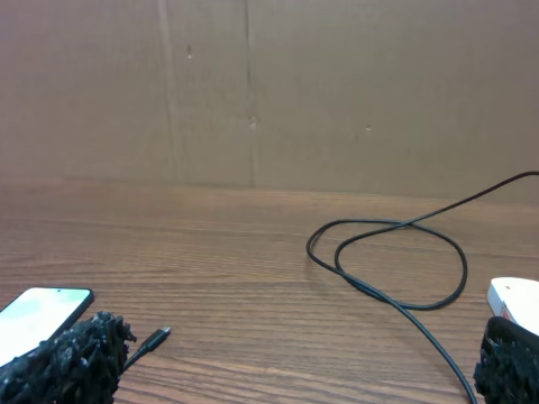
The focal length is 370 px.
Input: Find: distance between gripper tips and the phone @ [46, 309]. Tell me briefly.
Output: Something like 378 mm.
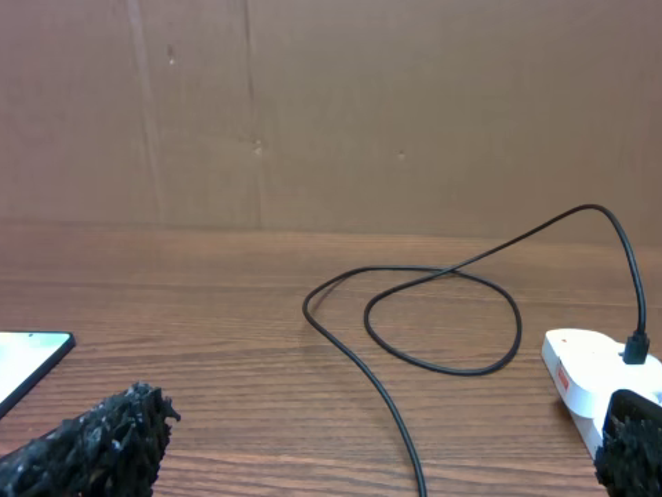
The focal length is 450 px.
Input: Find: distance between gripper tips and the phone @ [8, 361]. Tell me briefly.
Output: Something like 409 mm.
